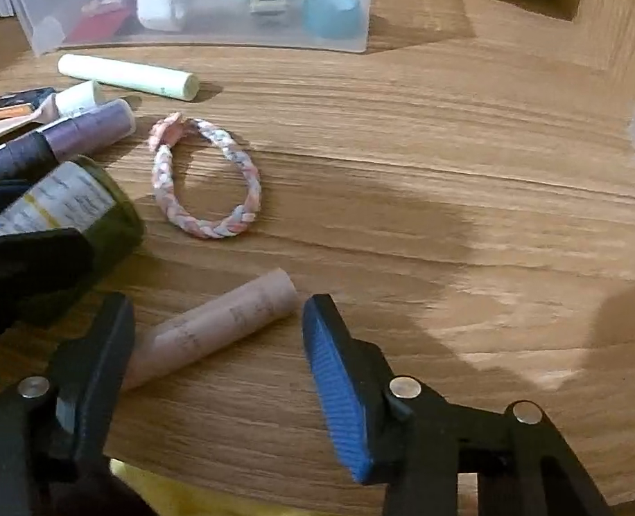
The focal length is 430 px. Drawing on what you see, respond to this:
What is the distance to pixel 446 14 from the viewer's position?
0.915ft

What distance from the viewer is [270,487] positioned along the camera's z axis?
4.41 inches

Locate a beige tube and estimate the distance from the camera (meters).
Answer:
[215, 330], 0.126 meters

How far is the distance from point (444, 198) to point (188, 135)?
0.122 metres

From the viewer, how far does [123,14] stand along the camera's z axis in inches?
8.98

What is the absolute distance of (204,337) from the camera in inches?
4.89

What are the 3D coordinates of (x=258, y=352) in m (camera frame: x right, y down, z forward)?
(-0.018, 0.031, 0.136)

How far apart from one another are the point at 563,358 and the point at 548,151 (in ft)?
0.360

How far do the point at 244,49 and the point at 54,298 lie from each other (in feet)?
0.643

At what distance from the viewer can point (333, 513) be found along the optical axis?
4.27 inches

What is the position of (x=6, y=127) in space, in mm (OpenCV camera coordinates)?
(-166, -69, 178)

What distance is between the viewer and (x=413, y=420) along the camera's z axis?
2.95 inches

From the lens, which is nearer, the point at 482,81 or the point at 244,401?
the point at 244,401

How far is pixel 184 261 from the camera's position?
0.155 meters

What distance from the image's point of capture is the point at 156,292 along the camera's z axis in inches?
5.76

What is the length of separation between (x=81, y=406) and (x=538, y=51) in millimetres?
326

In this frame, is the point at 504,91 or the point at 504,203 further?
the point at 504,91

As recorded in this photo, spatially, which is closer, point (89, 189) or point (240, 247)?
point (89, 189)
